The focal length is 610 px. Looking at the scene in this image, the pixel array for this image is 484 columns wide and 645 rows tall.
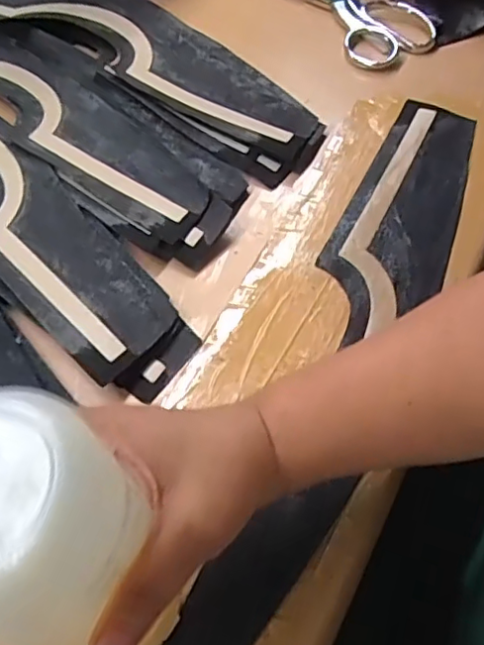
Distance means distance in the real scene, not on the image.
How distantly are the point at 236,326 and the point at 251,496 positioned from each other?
0.164m

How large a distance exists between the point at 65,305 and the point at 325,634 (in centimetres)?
24.0

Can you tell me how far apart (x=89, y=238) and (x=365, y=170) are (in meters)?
0.204

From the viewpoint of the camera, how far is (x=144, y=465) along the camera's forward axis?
22.3 centimetres

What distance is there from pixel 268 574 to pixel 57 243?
25.2 cm

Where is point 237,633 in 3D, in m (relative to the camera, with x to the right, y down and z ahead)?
(-0.002, 0.148, 0.300)

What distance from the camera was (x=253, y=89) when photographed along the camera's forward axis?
0.477 meters

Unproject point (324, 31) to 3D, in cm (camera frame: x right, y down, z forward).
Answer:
(7.4, -26.3, 53.1)

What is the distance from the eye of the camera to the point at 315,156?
451mm

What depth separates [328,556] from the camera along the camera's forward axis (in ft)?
1.030

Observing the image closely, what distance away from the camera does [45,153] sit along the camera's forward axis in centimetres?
45.3

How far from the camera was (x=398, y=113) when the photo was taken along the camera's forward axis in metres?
0.457

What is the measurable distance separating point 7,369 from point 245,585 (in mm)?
188

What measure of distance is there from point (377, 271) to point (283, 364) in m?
0.087

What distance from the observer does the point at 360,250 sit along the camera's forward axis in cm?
40.0

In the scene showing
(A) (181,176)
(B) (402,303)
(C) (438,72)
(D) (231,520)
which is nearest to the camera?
(D) (231,520)

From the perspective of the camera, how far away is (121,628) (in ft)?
0.675

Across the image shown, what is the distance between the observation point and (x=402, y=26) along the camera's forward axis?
0.508 m

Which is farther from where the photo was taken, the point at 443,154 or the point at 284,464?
the point at 443,154

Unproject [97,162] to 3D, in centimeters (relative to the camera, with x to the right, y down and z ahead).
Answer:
(-10.8, -12.0, 45.0)

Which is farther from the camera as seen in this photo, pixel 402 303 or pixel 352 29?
pixel 352 29

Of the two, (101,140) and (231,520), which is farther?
(101,140)

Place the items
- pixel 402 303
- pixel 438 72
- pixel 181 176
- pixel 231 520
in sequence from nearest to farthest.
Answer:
pixel 231 520 → pixel 402 303 → pixel 181 176 → pixel 438 72
